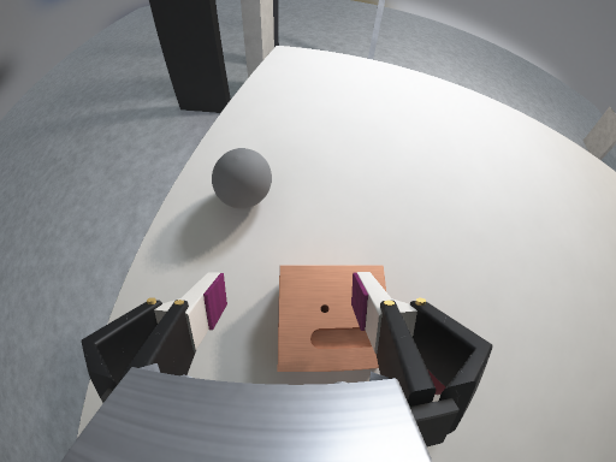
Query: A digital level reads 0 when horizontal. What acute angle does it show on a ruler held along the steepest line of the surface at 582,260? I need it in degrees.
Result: 0 degrees
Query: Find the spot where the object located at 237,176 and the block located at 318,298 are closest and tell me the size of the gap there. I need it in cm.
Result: 6.9 centimeters
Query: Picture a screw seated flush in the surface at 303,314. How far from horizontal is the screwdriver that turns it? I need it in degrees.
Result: 90 degrees
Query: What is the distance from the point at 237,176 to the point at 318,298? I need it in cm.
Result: 11.8 centimeters
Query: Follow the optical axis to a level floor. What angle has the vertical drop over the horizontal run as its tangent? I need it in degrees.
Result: 61 degrees
